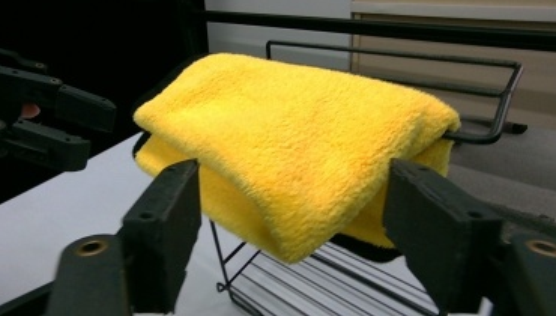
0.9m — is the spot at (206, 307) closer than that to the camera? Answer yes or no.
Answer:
Yes
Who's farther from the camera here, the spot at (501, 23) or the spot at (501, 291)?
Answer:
spot at (501, 23)
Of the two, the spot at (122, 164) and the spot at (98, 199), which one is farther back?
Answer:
spot at (122, 164)
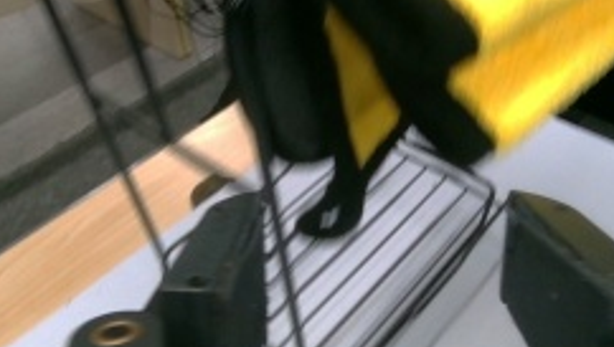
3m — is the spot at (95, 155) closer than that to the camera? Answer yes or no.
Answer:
Yes
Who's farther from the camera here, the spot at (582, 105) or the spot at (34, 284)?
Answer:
spot at (582, 105)
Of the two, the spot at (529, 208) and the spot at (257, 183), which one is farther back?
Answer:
spot at (257, 183)
